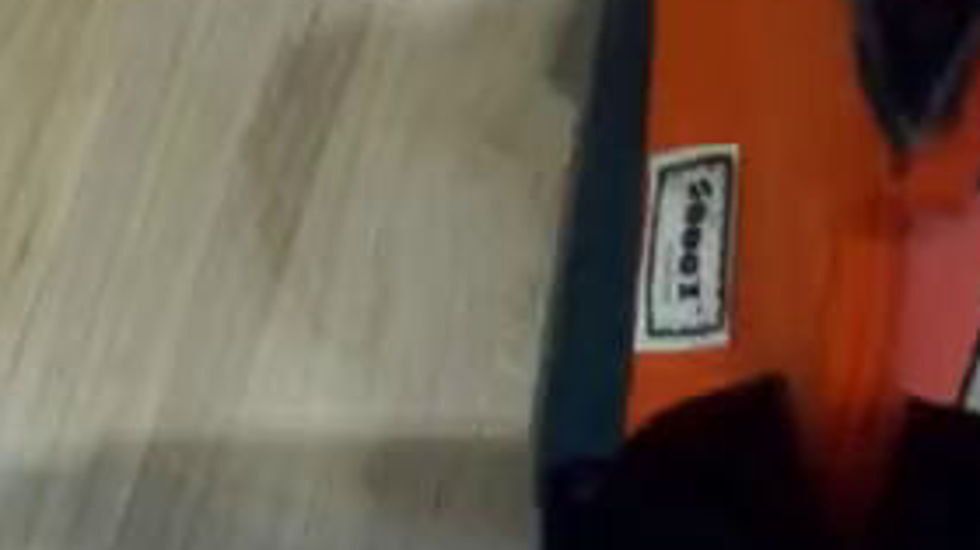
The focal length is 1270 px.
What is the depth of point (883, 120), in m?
0.17
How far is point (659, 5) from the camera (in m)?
0.22
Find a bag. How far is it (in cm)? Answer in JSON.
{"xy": [757, 124], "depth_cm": 19.8}
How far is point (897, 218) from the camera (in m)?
0.18
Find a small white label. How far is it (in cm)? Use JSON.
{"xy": [691, 246], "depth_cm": 20.5}
